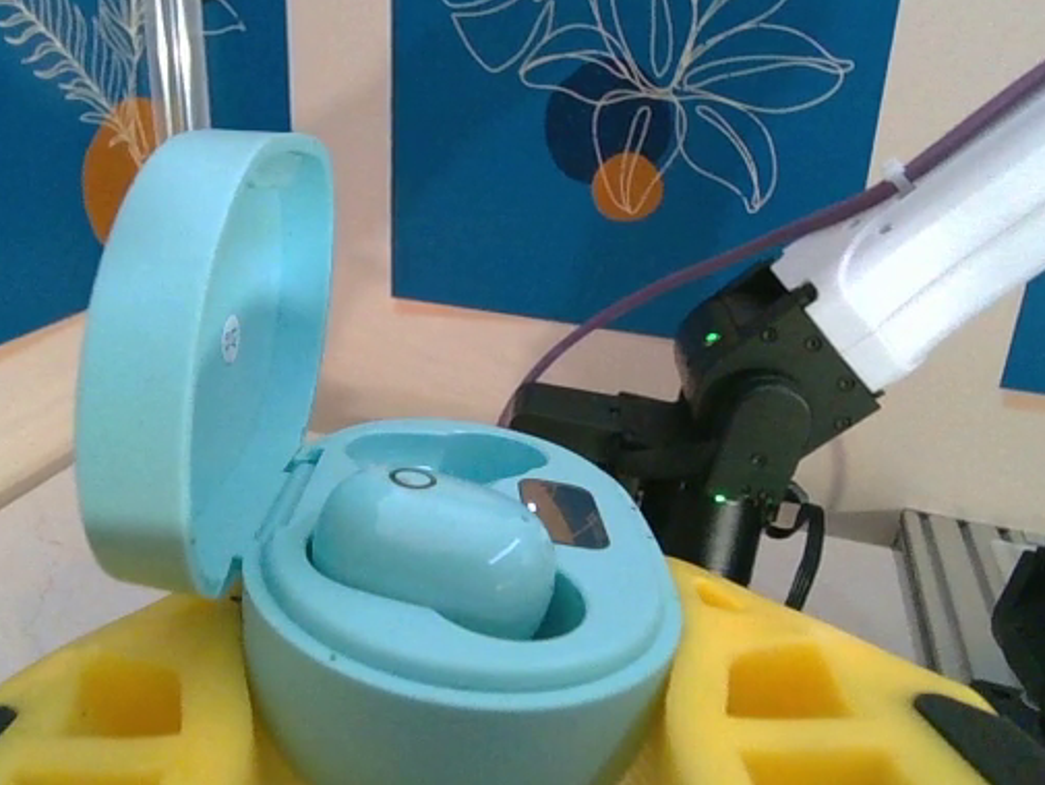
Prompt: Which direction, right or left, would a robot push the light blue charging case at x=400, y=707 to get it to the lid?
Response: Left

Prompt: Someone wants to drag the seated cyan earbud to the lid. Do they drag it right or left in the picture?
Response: Left

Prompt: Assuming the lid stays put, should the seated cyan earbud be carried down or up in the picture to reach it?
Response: Up

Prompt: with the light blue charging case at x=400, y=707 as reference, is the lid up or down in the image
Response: Up

